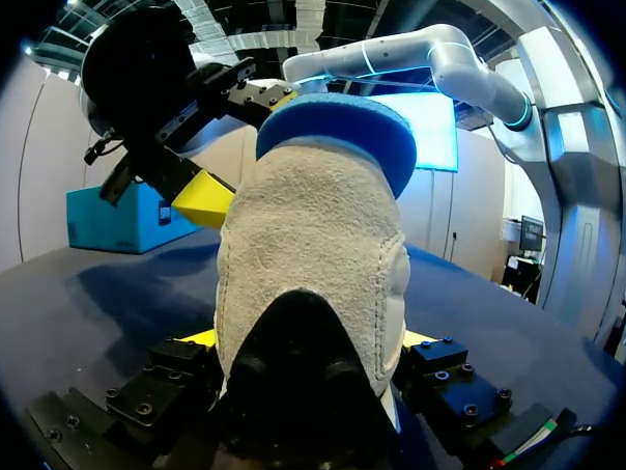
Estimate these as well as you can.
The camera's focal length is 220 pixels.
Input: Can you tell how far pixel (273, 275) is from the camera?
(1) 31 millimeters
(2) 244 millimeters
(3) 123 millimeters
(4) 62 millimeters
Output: (4)
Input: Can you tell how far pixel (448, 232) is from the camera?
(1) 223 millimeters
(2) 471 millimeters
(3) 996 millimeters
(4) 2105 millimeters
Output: (4)
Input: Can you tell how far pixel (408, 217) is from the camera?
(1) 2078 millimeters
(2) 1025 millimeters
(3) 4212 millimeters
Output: (1)
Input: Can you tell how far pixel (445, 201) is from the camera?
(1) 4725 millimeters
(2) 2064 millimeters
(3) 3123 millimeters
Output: (2)
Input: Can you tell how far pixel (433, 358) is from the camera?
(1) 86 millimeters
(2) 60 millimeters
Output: (2)
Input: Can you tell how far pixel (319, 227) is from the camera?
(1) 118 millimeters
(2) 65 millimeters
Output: (2)
